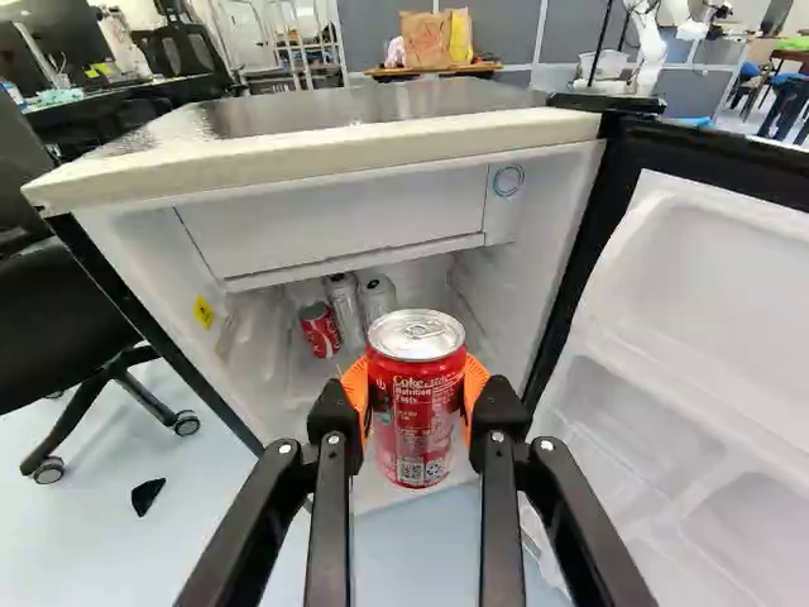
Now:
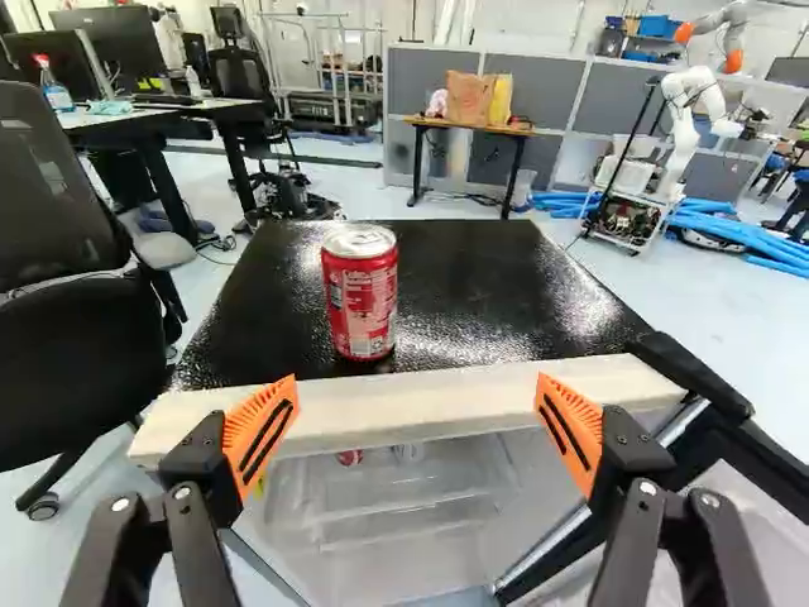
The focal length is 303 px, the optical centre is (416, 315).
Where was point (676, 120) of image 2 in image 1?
[641, 29]
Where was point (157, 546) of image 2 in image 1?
on the gripper
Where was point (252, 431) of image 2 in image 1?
moved
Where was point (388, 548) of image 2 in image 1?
hidden
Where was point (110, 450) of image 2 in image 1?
[110, 414]
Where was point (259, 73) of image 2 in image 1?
[210, 52]
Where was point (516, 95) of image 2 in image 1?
[476, 33]
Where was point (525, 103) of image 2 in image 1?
[486, 40]
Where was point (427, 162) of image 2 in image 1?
hidden
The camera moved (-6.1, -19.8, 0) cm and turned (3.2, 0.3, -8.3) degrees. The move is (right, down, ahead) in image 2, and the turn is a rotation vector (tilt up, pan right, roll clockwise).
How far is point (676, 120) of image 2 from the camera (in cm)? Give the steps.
In image 1: (641, 29)
Lens distortion: too large to triangulate
Depth ≈ 197.7 cm
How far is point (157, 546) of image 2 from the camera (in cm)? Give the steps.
In image 1: it moves with the camera, so can't triangulate
Depth ≈ 10.5 cm
